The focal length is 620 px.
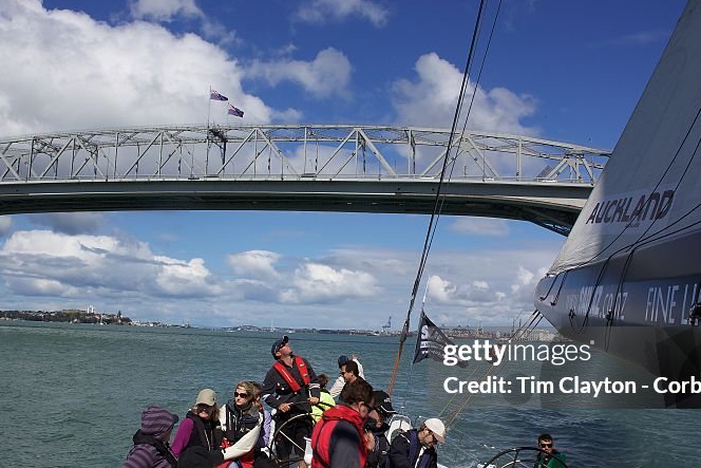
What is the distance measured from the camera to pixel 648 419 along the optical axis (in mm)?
23170

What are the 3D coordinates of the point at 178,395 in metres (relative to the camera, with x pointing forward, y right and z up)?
(24.27, -6.83, -6.42)

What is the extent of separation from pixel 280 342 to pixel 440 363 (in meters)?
2.73

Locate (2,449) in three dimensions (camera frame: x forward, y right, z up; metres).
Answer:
(13.03, -7.54, -4.67)

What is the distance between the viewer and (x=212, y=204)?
62.9 meters

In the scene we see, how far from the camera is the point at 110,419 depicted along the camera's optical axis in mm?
17652

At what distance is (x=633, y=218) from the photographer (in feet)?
18.8

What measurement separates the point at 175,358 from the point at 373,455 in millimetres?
45540

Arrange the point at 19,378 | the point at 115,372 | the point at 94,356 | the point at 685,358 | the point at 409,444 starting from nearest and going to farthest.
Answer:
the point at 685,358 < the point at 409,444 < the point at 19,378 < the point at 115,372 < the point at 94,356

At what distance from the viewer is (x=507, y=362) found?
14.3 feet

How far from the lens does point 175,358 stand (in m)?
48.0

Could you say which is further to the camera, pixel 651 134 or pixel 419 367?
pixel 419 367

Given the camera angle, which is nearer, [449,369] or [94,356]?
[449,369]

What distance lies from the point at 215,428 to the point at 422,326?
6.44m

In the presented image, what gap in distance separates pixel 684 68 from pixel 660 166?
1355 millimetres

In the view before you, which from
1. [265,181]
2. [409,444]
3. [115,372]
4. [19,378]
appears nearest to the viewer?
[409,444]

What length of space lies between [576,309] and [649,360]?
81.7 inches

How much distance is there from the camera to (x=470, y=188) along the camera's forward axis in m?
51.1

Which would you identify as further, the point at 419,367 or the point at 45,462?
the point at 419,367

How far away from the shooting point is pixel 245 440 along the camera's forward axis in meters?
5.09

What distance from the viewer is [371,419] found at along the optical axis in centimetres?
606

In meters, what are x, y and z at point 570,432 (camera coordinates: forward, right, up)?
(18.00, 6.28, -5.70)

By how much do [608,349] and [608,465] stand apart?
1183 cm
